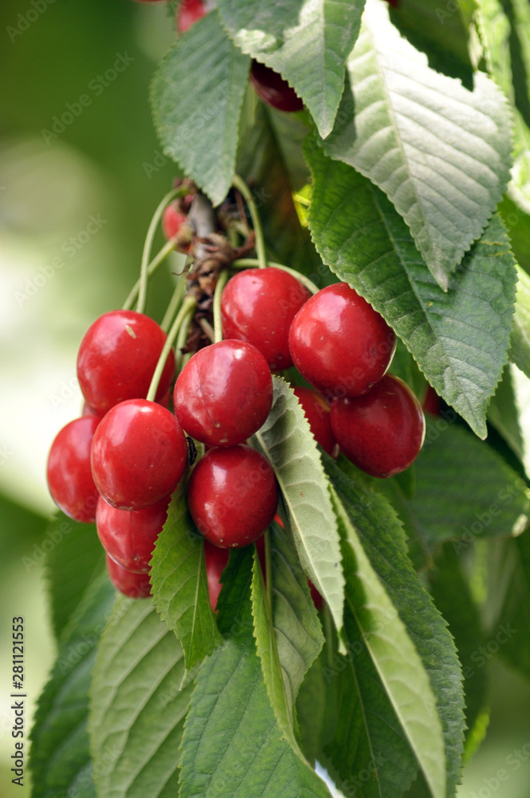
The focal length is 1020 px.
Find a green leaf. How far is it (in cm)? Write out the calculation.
Position in the image: (413, 293)
Edge pixels: (306, 149), (500, 377)
Apparent size = √((500 - 306)² + (377 - 149)²) = 299 px
Actual size ≈ 6.1 cm
Distance from the camera = focal length · actual size / apparent size = 1020 · 6.1 / 299 = 20.8 cm
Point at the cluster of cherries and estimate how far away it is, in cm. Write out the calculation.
Position in the image: (223, 414)
Edge pixels: (51, 494), (393, 337)
Apparent size = √((393 - 51)² + (494 - 337)²) = 376 px
Actual size ≈ 7.7 cm
Distance from the camera = focal length · actual size / apparent size = 1020 · 7.7 / 376 = 20.9 cm
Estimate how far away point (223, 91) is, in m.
0.242
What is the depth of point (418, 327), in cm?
20.2
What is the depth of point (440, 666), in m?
0.201
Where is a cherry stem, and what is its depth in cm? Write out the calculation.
Position in the image: (149, 246)
Edge pixels: (138, 312), (173, 189)
Apparent size = √((173 - 138)² + (312 - 189)²) = 128 px
Actual size ≈ 3.2 cm
Distance from the camera = focal length · actual size / apparent size = 1020 · 3.2 / 128 = 25.5 cm
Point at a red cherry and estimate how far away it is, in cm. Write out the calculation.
Position in the image: (341, 342)
Edge pixels: (320, 290), (361, 393)
Apparent size = √((361 - 320)² + (393 - 290)²) = 111 px
Actual size ≈ 2.2 cm
Distance from the camera = focal length · actual size / apparent size = 1020 · 2.2 / 111 = 20.2 cm
